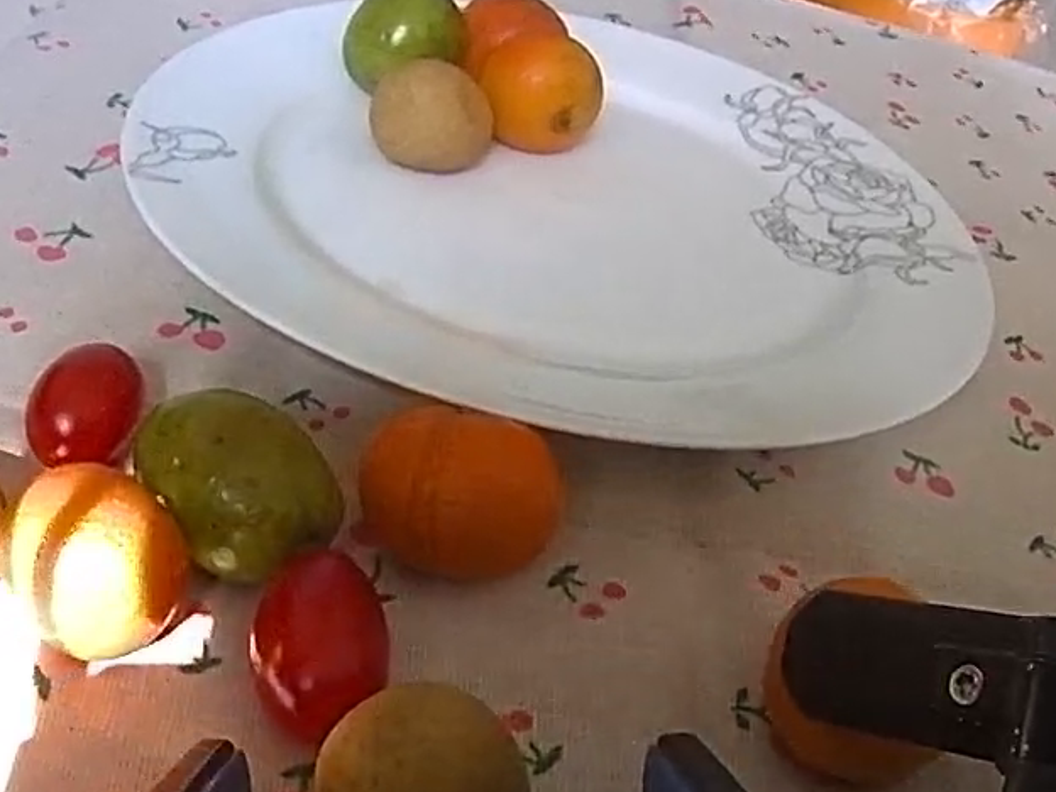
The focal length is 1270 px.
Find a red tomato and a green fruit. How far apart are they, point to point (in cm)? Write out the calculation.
Red tomato: at (320, 642), depth ≈ 18.1 cm
Green fruit: at (239, 481), depth ≈ 19.4 cm
Offset in the image plane ≈ 2.7 cm
Depth offset = 19.4 − 18.1 = 1.3 cm
Total distance = √(offset in the image plane² + depth offset²) = √(2.7² + 1.3²) = 3.0 cm
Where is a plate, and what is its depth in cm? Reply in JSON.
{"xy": [929, 359], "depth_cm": 25.5}
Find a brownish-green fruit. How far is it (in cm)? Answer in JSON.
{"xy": [425, 782], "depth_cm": 16.1}
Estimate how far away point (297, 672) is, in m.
0.179
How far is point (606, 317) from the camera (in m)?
0.266
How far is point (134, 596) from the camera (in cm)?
17.9
